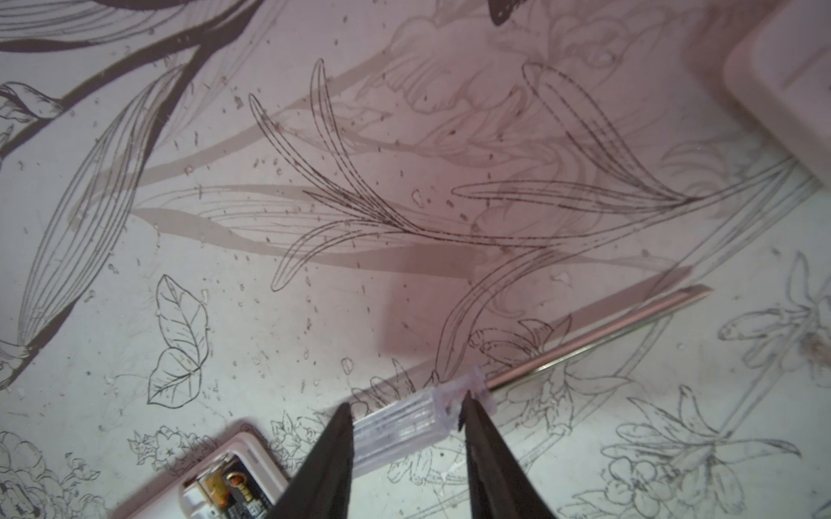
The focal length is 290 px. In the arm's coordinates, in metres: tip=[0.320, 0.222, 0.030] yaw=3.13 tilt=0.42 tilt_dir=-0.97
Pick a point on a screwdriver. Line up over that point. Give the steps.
Screwdriver: at (395, 430)
Where the gripper would land: (418, 383)
Offset right in the image ≈ -0.008 m
Offset up in the image ≈ -0.015 m
Image right, in the arm's axes = (cos(yaw), sin(yaw)) = (cos(3.13), sin(3.13)) = (-1.000, 0.012)
Image up, in the arm's axes = (-sin(yaw), cos(yaw)) = (-0.012, -1.000)
Move = offset right · image right + offset up · image up = -0.008 · (-1.000, 0.012) + (-0.015) · (-0.012, -1.000) = (0.008, 0.015) m
New position = tip + move = (0.320, 0.222) + (0.008, 0.015) = (0.328, 0.237) m
Distance to move = √(0.008² + 0.015²) = 0.017 m
Lined up to begin with (within 0.02 m)? 0.017 < 0.02, so yes
